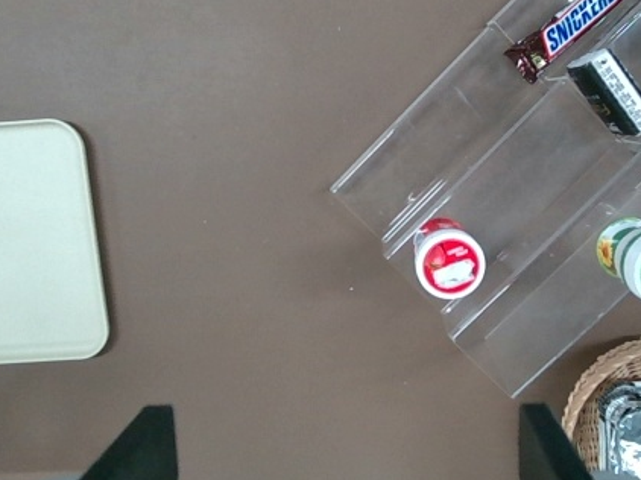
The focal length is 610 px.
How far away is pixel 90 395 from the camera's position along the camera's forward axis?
0.71m

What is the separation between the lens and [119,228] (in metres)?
0.66

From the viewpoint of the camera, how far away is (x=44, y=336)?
0.69 m

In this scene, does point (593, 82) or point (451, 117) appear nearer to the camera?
point (593, 82)

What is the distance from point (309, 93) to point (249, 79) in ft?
0.20

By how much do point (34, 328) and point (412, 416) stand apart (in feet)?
1.37

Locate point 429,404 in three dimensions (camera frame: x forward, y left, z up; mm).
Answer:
(664, -119, -181)

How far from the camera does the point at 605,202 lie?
0.58 m

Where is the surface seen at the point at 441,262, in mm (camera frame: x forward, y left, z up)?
(423, -86, -16)

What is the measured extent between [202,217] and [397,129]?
8.79 inches

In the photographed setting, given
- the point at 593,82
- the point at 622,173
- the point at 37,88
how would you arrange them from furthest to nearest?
the point at 37,88 → the point at 622,173 → the point at 593,82

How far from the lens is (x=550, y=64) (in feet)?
1.67

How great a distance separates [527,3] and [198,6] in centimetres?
32.4

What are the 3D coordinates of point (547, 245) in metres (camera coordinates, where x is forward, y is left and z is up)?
(0.567, -0.220, -0.006)

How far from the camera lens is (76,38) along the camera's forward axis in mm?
624

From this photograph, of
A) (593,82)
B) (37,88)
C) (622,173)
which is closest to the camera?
(593,82)

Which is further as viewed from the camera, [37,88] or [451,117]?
[37,88]

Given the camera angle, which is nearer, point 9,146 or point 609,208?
point 609,208

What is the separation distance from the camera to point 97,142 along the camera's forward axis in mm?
644

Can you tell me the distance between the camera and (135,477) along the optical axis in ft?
0.42

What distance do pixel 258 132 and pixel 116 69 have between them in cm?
15.5

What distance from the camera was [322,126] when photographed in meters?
0.61

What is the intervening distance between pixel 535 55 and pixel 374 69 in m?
0.17
